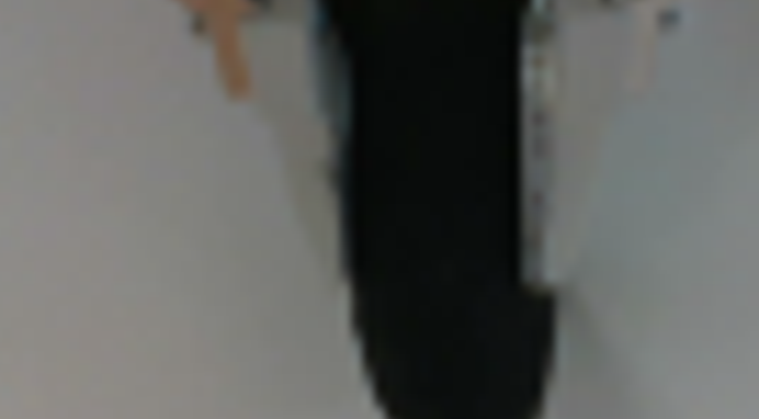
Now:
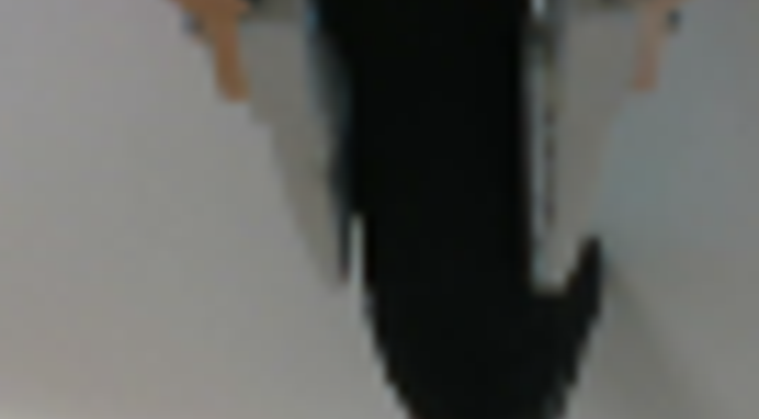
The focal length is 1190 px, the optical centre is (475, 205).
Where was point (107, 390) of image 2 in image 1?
out of view
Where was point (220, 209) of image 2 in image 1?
out of view
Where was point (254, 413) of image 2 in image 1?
out of view
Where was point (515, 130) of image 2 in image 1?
moved
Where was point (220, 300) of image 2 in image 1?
out of view
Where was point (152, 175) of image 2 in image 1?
out of view
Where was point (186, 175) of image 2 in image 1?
out of view
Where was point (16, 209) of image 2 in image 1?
out of view
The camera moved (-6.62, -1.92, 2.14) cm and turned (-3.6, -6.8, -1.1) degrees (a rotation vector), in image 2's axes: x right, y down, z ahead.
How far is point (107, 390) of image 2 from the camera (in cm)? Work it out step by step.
Same point in image 1: out of view, so can't triangulate
Estimated depth ≈ 35.7 cm
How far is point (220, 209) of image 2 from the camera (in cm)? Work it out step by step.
Same point in image 1: out of view, so can't triangulate
Estimated depth ≈ 30.1 cm
